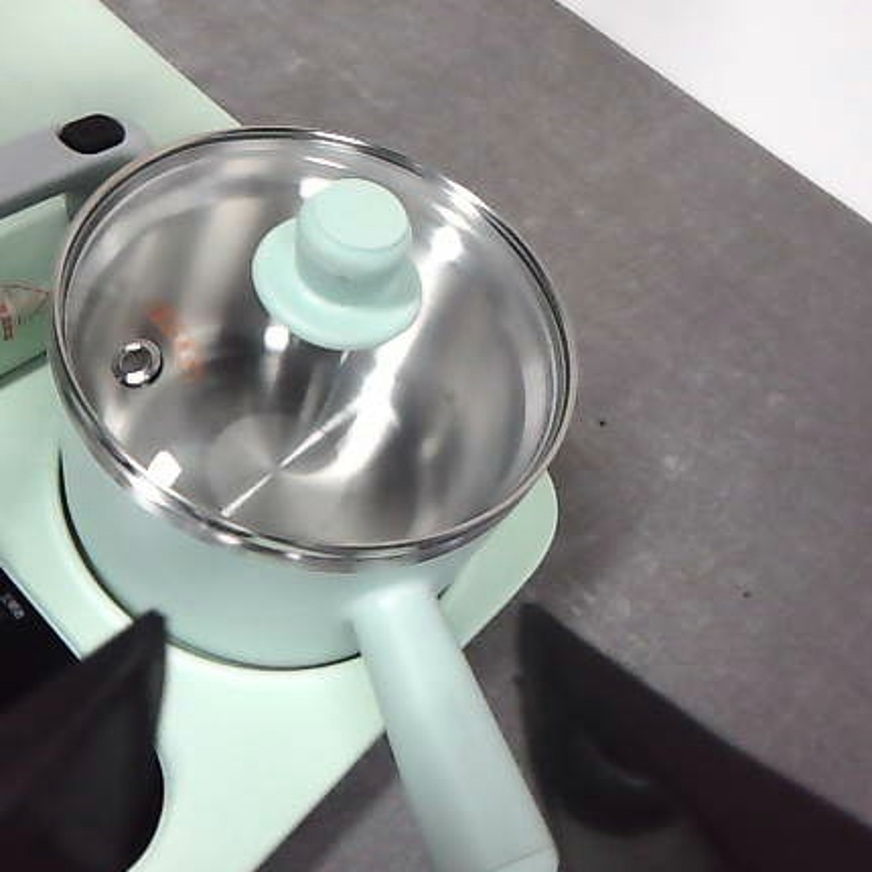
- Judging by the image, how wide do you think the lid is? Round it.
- 16 cm
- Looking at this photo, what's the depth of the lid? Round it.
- 25 cm
